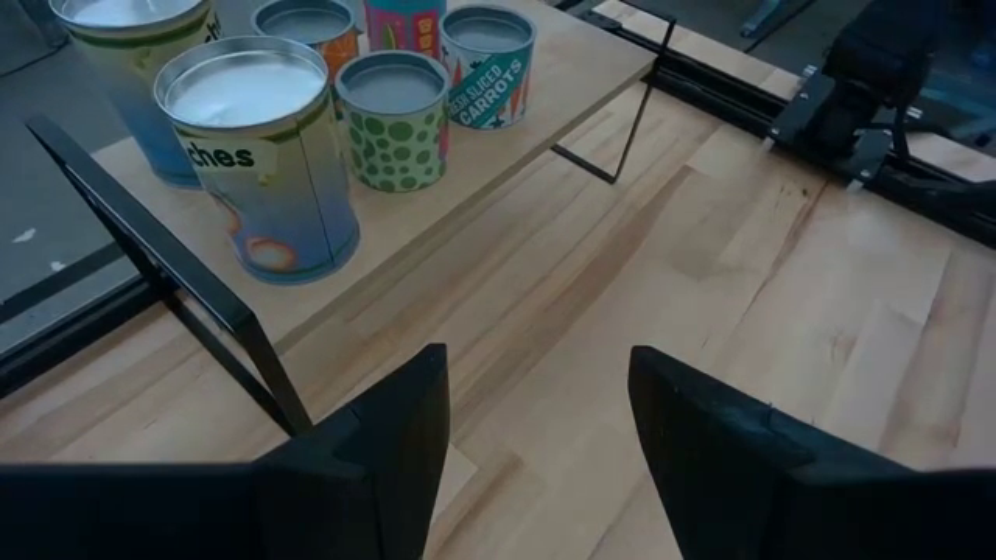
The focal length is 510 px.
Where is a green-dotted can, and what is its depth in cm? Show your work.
Position in the image: (392, 84)
Opposite edges: (391, 52), (391, 192)
Span in pixels = 192 - 52 = 140 px
True span: about 8.1 cm
Distance from the camera = focal length * true span / span in pixels = 510 * 8.1 / 140 = 29.5 cm
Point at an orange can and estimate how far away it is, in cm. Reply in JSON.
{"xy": [313, 22], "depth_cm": 32.2}
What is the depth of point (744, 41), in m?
2.62
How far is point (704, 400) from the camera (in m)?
0.08
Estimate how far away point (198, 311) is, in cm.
42.0
